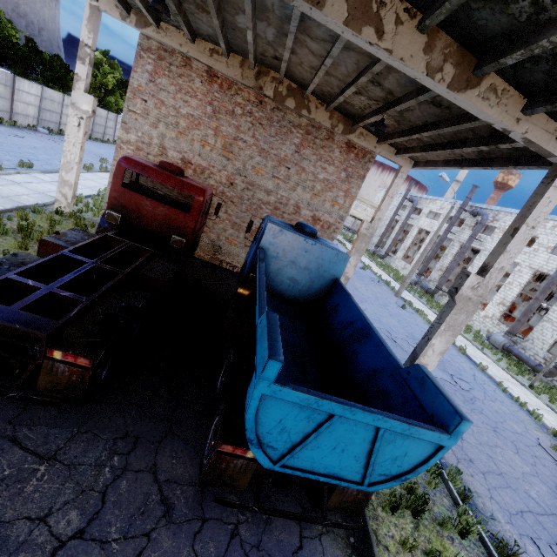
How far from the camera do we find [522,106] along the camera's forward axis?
523 centimetres

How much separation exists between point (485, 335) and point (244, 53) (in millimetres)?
28257

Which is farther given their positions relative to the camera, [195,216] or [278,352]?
[195,216]

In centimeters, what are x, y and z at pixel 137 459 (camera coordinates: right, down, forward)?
(-236, 303, 464)

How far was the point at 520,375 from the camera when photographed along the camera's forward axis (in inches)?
730

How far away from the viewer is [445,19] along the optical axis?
15.1 ft

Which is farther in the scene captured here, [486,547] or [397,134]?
[397,134]

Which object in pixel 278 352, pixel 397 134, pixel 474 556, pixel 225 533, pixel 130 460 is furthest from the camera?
pixel 397 134

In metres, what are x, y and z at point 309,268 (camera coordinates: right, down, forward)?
(0.97, -0.31, 8.72)

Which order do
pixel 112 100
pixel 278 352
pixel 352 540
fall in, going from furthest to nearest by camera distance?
pixel 112 100
pixel 352 540
pixel 278 352

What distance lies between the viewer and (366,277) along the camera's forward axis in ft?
90.3

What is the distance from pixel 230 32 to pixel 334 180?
6669 millimetres

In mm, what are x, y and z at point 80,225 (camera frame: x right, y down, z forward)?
(-7809, -2077, 10984)

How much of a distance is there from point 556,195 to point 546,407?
1544 cm

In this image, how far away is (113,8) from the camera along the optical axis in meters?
9.64

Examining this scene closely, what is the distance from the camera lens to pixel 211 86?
11.3 m

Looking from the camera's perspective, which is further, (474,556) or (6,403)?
(474,556)

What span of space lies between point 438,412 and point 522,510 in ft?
22.5

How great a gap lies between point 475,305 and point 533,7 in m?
5.45

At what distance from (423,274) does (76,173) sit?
35810 mm

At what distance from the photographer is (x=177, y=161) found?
40.0 feet

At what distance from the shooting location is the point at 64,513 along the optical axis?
371 centimetres

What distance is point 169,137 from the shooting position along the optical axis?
38.9 ft
